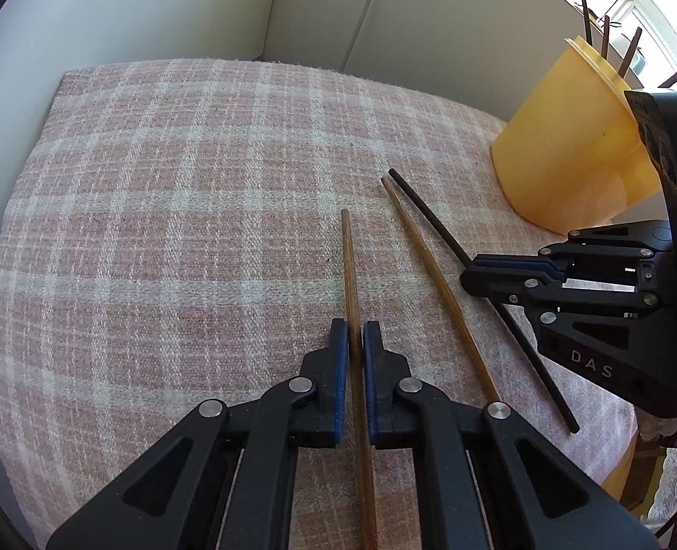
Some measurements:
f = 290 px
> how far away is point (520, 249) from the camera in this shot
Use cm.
18.5 centimetres
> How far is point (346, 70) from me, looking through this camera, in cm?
35.2 centimetres
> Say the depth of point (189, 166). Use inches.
5.3 inches
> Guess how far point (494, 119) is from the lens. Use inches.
9.7 inches
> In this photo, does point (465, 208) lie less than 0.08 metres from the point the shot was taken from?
no
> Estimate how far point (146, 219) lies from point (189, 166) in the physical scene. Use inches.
1.5 inches
